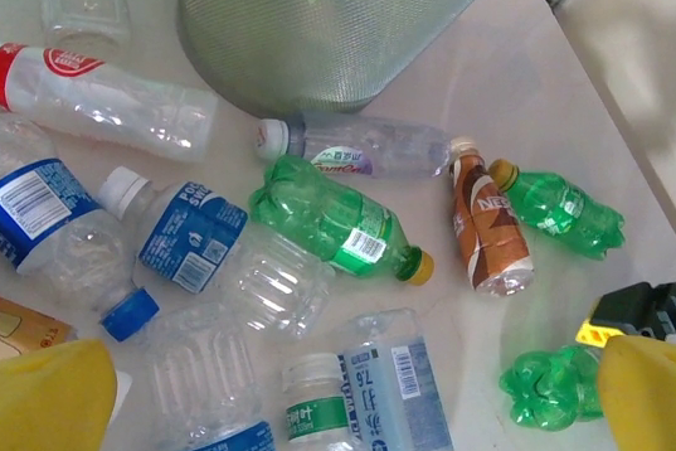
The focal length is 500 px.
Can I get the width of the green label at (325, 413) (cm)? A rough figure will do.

2 centimeters

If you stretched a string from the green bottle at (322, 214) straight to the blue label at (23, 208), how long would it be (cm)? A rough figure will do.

18 centimeters

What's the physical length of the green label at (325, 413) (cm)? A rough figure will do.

4 centimeters

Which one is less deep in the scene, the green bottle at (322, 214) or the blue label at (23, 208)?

the blue label

